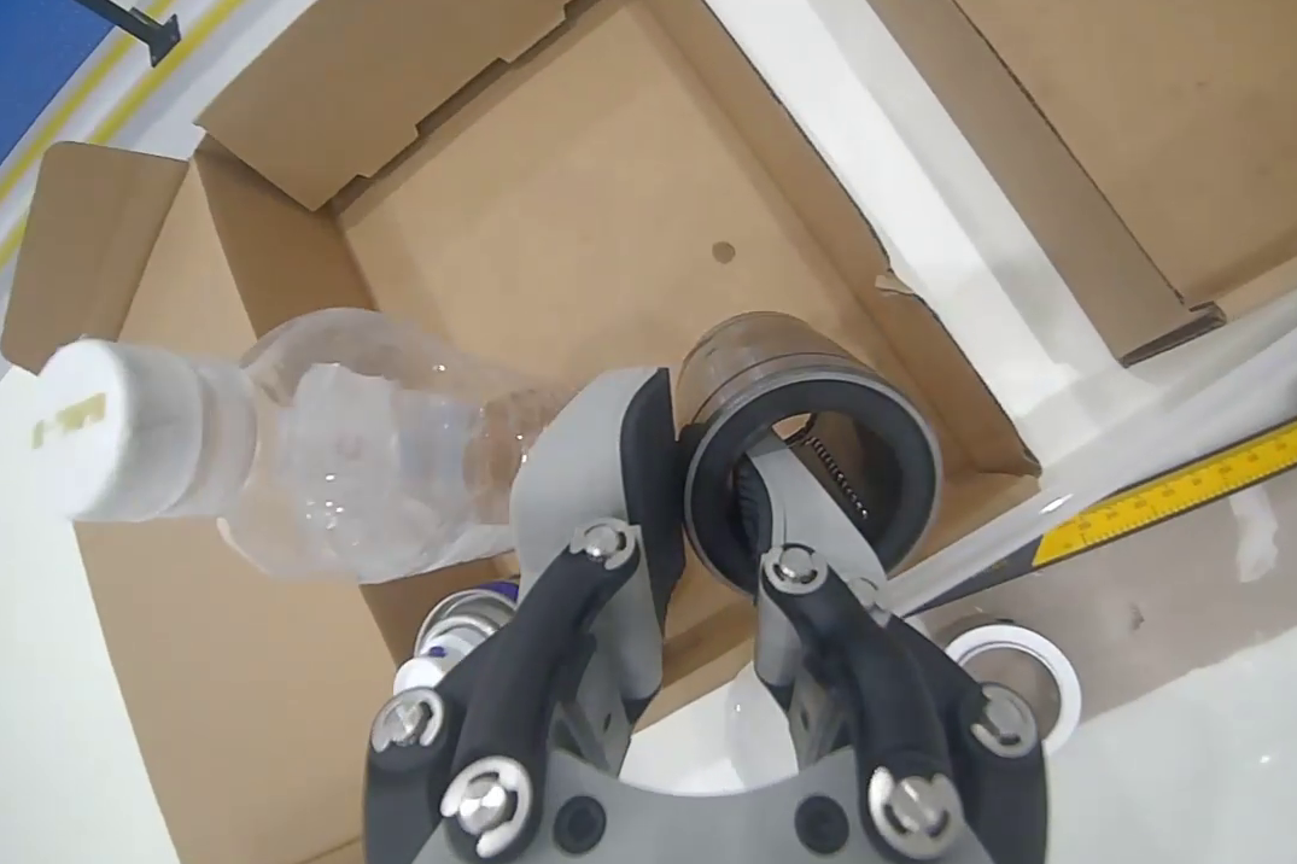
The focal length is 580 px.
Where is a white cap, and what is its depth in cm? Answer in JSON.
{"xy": [126, 432], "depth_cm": 8.3}
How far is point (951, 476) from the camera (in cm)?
21.8
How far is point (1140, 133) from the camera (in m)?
0.21
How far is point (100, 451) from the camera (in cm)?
8.3
